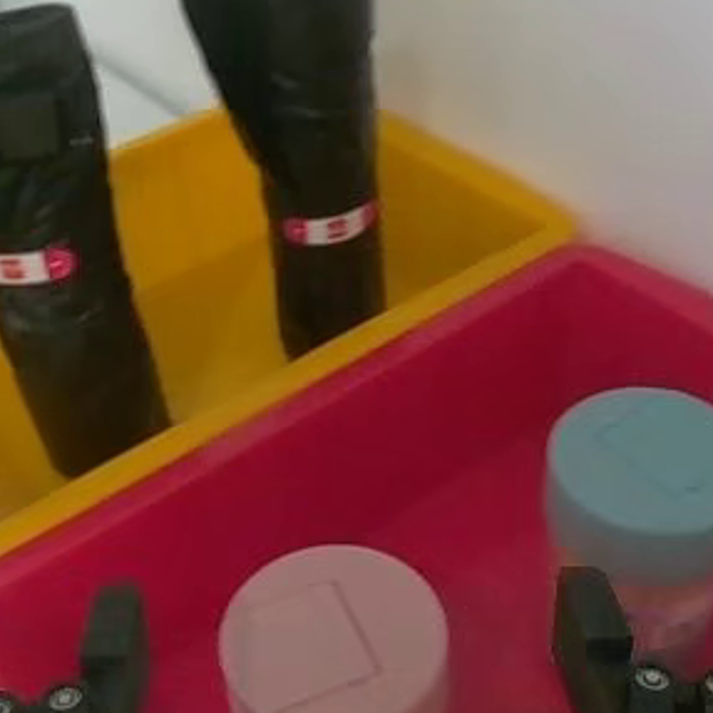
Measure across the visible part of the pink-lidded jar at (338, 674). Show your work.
Actual size ≈ 4.6 cm
Edge pixels: (225, 680), (449, 669)
Size in pixels = √((449 − 225)² + (680 − 669)²) = 224 px
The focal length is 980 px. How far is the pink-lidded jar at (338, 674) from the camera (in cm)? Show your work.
Depth = focal length × actual size ÷ size in pixels = 980 × 4.6 ÷ 224 = 20.1 cm
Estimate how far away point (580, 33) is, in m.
0.306
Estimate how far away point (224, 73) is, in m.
0.296
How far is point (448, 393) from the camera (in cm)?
31.0
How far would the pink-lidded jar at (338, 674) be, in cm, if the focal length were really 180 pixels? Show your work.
Depth = focal length × actual size ÷ size in pixels = 180 × 4.6 ÷ 224 = 3.7 cm
